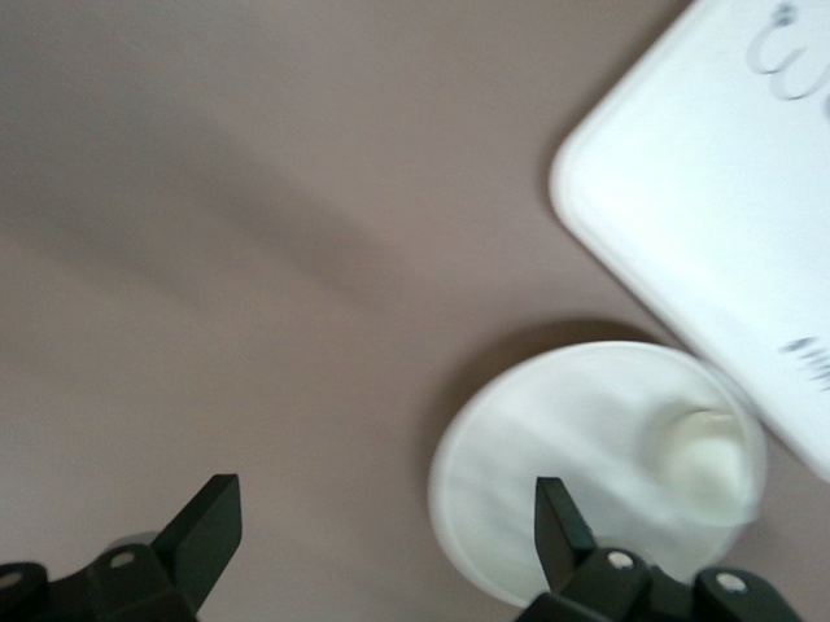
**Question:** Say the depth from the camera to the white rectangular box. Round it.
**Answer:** 27 cm

